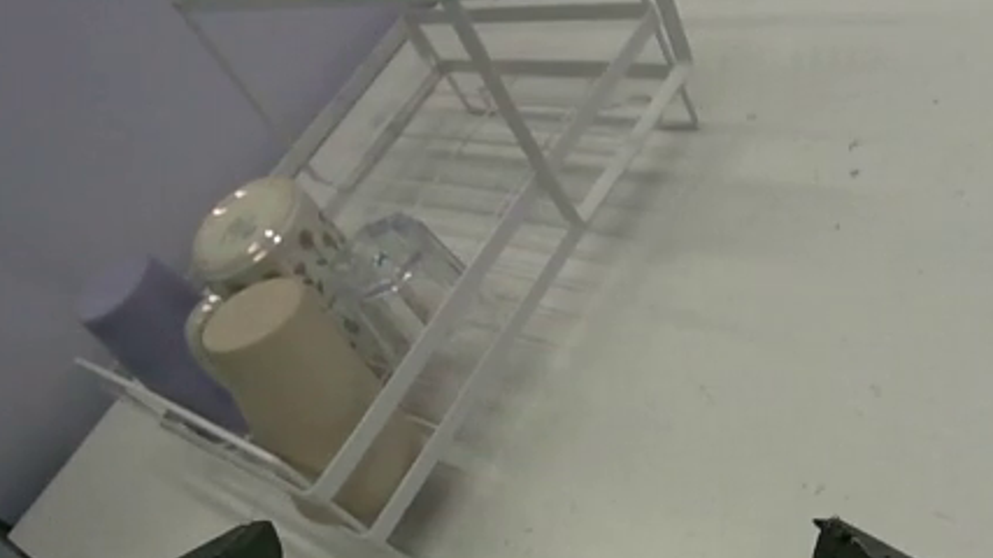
Is the tan tumbler at (305, 377) sitting left or right of the fingertips?
A. right
B. left

B

Are the gripper fingertips closer than 60cm to the rack at (556, 161)?
A. No
B. Yes

B

depth of the tan tumbler at (305, 377)
A. 28.3cm
B. 48.1cm
C. 81.8cm

B

